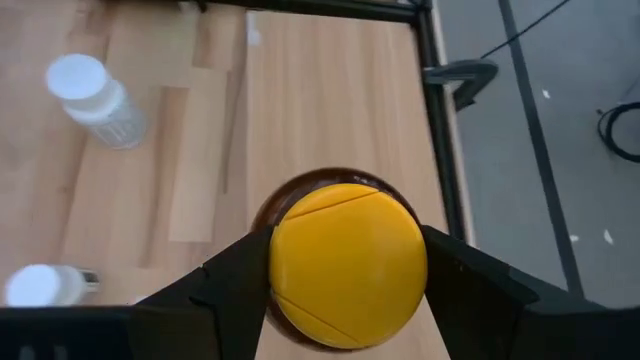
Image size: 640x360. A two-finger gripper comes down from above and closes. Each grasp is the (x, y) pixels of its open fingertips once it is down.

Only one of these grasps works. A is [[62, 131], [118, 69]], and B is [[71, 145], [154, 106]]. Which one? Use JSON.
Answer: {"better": "A", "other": "slips"}

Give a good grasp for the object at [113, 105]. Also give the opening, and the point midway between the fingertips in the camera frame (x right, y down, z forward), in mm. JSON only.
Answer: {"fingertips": [[52, 97], [136, 100]], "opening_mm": 68, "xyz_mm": [-197, -74, 287]}

